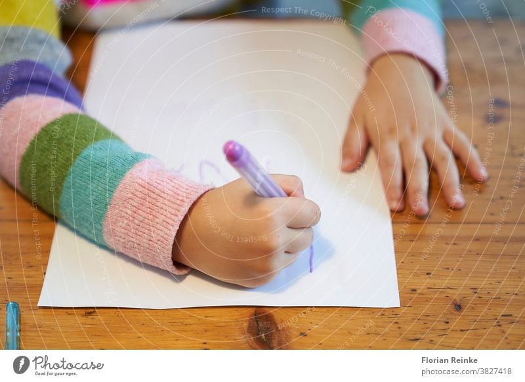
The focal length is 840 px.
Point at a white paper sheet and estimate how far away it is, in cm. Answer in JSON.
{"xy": [254, 112], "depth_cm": 57.5}
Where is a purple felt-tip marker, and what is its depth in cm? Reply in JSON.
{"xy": [256, 177], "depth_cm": 49.0}
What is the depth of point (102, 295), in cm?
50.9
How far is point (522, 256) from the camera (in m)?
0.520
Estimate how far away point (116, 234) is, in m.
0.523
